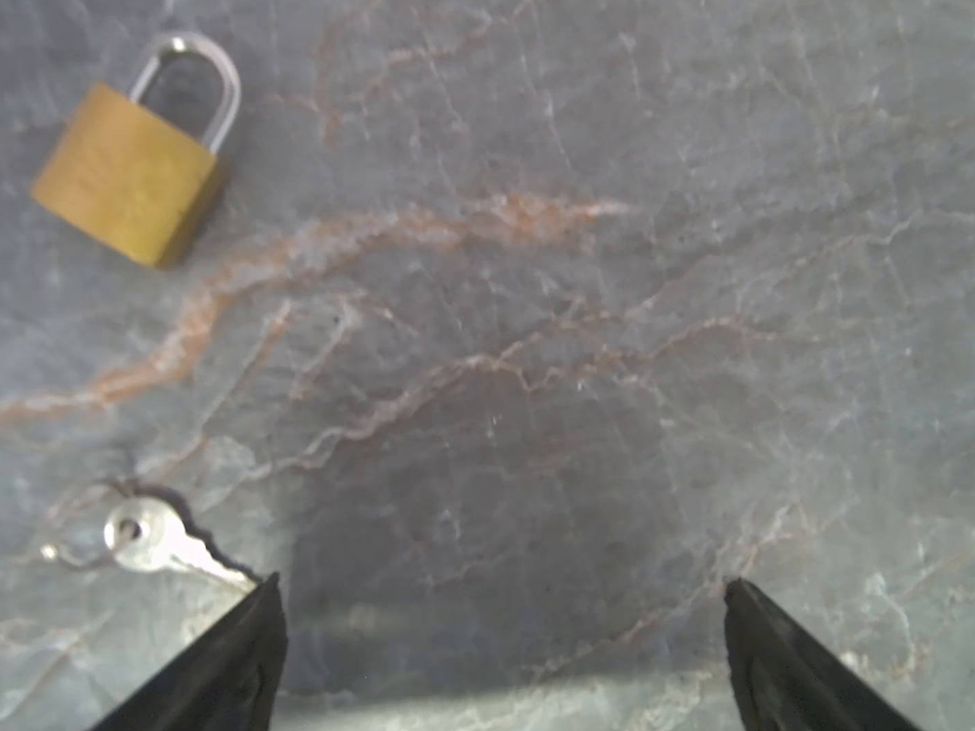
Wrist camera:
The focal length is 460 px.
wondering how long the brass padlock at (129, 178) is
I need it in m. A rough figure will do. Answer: 0.04
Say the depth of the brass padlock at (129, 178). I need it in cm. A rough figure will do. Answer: 9
